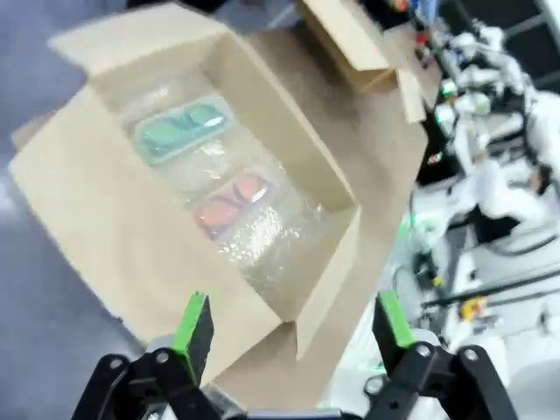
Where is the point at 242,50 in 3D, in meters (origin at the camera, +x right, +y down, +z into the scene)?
(-0.058, -0.258, 0.449)

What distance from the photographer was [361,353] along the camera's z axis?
76.7 cm

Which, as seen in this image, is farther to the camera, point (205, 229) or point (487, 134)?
point (487, 134)

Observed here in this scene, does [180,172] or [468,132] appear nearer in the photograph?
[180,172]

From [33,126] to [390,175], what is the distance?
0.828m

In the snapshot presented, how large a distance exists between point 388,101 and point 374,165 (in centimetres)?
37.7

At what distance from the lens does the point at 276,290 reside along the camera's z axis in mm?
448

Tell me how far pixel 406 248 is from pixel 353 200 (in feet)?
2.218

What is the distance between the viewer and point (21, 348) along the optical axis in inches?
12.56

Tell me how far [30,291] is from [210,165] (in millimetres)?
340

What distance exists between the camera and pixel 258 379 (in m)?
0.416

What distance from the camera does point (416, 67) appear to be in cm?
200.9

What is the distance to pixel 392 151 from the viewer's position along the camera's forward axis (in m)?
0.903

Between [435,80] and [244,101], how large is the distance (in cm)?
240.8

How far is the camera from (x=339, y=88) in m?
0.803

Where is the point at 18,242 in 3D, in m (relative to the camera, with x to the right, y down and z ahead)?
(-0.383, 0.041, 0.351)

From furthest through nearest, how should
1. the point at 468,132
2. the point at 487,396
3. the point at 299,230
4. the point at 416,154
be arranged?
the point at 468,132 > the point at 416,154 > the point at 299,230 > the point at 487,396

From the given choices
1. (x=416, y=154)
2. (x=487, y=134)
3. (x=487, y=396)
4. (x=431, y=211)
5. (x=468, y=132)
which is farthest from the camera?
(x=487, y=134)

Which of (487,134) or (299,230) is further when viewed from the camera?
(487,134)

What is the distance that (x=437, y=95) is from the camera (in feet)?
7.213

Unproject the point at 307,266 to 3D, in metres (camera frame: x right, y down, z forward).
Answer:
(0.040, 0.075, 0.454)

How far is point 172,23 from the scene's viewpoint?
0.385 meters

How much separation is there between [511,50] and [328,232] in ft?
16.857
